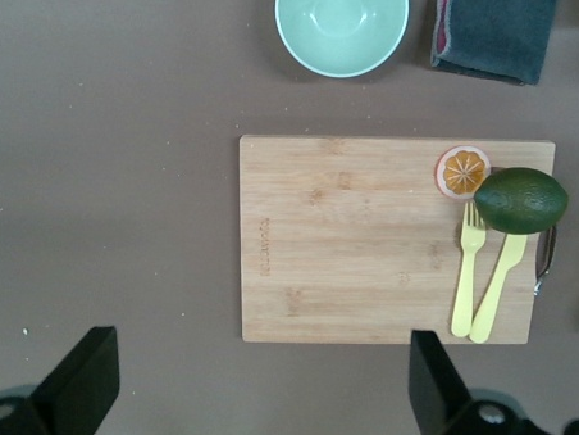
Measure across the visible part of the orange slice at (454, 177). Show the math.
True span ≈ 5.7 cm
Endpoints: (443, 193), (477, 149)
Apparent span = sqrt((477 - 443)^2 + (193 - 149)^2) = 56 px
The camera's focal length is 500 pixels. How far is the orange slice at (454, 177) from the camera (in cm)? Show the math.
Distance from the camera = focal length * true span / apparent span = 500 * 5.7 / 56 = 50.9 cm
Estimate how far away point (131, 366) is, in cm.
59.0
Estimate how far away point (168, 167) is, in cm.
53.4
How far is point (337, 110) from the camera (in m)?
0.520
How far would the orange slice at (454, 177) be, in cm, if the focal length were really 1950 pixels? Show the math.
Distance from the camera = focal length * true span / apparent span = 1950 * 5.7 / 56 = 198.5 cm
